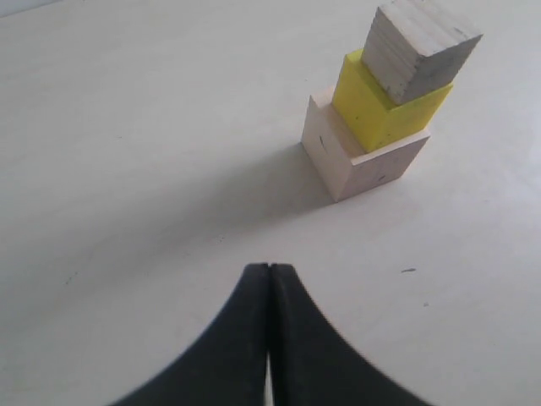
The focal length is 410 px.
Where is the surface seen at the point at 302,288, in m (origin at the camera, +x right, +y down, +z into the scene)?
(0.008, 0.025, 0.098)

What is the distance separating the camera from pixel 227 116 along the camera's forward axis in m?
0.461

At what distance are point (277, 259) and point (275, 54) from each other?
10.04 inches

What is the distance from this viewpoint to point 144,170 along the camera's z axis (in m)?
0.425

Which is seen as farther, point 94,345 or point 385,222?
point 385,222

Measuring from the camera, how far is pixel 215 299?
370 millimetres

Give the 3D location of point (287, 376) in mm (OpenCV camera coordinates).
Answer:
(3, 31, 68)

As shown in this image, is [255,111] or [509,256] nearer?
[509,256]

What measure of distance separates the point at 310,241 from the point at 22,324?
0.850ft

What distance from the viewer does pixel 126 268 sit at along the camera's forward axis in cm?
37.9

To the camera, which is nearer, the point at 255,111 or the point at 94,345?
the point at 94,345

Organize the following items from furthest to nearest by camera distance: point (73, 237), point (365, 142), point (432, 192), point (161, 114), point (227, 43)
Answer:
point (227, 43)
point (161, 114)
point (432, 192)
point (73, 237)
point (365, 142)

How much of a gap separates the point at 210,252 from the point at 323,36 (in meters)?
0.307

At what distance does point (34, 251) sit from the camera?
382mm

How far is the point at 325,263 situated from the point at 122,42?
1.154ft

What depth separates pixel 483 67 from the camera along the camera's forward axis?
20.05 inches

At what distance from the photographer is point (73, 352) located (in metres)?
0.346

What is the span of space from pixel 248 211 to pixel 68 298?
176 mm

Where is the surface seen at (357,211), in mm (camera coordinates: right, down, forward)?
(88, 28, 414)

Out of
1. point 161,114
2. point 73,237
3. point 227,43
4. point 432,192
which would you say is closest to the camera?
point 73,237

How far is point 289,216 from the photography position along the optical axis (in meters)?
0.409

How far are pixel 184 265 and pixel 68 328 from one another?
0.106 meters

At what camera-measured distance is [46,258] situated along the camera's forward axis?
1.247 feet
